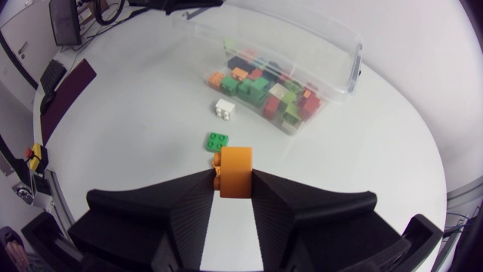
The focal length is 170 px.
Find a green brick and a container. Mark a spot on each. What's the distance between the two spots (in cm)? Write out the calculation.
Green brick: at (219, 139), depth ≈ 29.8 cm
Container: at (289, 74), depth ≈ 17.2 cm
Gap in the image plane ≈ 11.6 cm
Depth gap = 29.8 − 17.2 = 12.6 cm
Total distance = √(gap in the image plane² + depth gap²) = √(11.6² + 12.6²) = 17.1 cm
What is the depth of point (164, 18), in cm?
56.1
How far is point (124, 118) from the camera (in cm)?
34.7
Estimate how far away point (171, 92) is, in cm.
37.3
